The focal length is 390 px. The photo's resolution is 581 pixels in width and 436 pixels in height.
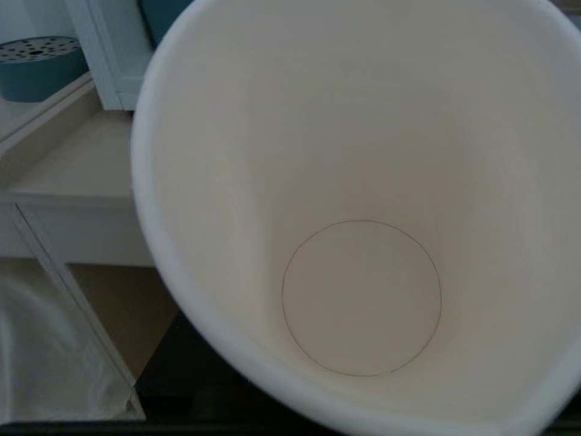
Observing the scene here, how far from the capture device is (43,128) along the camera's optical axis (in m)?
0.426

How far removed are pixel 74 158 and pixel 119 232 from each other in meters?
0.094

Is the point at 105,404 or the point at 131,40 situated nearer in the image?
the point at 131,40

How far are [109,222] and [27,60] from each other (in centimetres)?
27.9

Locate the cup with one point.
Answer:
(384, 218)

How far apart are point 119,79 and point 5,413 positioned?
0.628m

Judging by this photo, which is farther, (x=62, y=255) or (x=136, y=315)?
(x=136, y=315)

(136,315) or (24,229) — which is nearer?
(24,229)

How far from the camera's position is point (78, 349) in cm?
71.6

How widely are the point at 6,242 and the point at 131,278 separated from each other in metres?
0.178

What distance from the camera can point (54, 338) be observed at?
708 mm

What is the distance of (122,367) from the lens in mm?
602

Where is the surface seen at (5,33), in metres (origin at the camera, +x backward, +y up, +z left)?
(-0.604, 0.265, 0.407)

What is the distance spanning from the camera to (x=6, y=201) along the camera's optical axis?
393 mm

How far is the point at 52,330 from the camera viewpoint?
2.307ft

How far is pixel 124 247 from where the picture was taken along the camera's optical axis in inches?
16.45

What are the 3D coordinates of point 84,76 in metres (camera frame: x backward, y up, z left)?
(-0.521, 0.179, 0.258)

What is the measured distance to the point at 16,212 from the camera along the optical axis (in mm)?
410
